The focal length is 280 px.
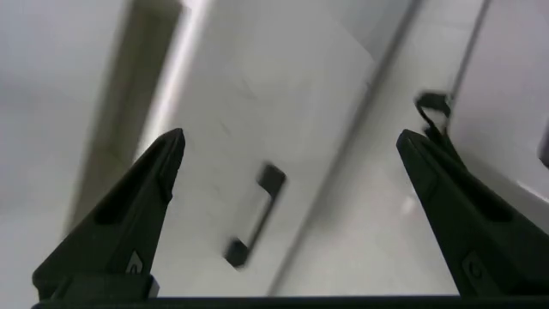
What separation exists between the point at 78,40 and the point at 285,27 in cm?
18.0

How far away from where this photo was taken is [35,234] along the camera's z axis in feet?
0.715

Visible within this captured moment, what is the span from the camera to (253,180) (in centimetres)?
35.6

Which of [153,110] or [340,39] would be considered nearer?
[153,110]

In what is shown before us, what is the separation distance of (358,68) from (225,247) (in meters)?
0.311

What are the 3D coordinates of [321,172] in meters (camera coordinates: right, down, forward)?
(0.078, 0.022, 0.462)

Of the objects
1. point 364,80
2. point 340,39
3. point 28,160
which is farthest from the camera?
point 364,80

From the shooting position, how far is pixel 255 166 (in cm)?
34.7

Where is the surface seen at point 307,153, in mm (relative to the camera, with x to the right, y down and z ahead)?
(49, -9, 407)

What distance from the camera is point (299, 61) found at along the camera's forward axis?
316 millimetres

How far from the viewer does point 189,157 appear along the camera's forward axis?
0.902ft

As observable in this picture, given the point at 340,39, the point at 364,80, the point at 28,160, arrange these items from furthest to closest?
the point at 364,80
the point at 340,39
the point at 28,160

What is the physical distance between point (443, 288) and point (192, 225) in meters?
0.468

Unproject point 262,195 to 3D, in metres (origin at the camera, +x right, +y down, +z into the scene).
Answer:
(-0.015, 0.048, 0.382)

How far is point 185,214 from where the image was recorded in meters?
0.307

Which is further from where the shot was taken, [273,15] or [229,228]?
[229,228]

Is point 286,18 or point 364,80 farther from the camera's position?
point 364,80

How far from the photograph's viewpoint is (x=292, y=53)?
0.303m

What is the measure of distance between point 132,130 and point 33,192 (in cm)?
8.1

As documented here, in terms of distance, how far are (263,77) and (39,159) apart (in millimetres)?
200

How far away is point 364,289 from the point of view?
58.0 cm

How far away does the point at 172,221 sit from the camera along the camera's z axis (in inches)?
11.77
